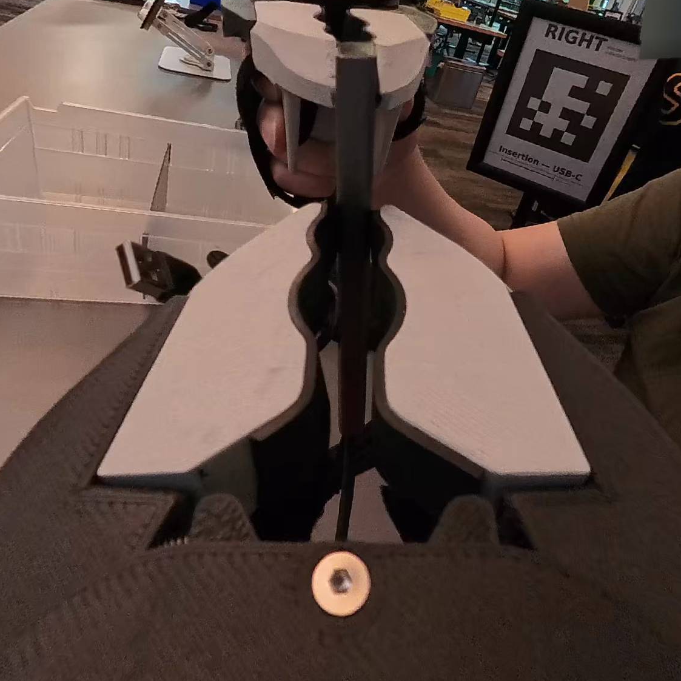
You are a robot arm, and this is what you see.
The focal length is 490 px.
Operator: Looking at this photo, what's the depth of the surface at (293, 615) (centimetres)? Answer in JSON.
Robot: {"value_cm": 5}
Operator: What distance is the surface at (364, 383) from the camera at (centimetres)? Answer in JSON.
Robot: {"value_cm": 16}
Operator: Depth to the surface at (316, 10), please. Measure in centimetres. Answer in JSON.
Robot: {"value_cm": 17}
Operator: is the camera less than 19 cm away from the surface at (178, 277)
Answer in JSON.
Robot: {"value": false}
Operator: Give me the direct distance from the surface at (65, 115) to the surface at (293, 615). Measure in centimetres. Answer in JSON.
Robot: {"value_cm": 58}
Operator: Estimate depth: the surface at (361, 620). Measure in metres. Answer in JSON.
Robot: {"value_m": 0.05}
